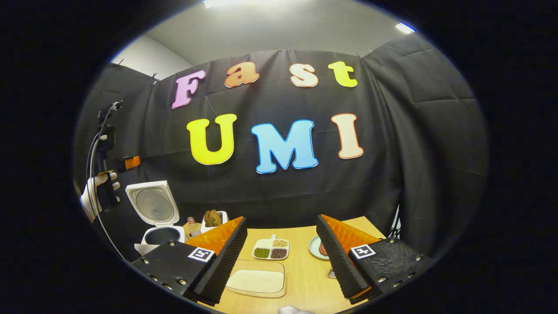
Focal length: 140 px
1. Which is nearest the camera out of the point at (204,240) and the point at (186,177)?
the point at (204,240)
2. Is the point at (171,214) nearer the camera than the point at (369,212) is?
yes
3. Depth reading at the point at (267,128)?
76.8 centimeters
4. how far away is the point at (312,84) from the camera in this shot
79.9 centimeters
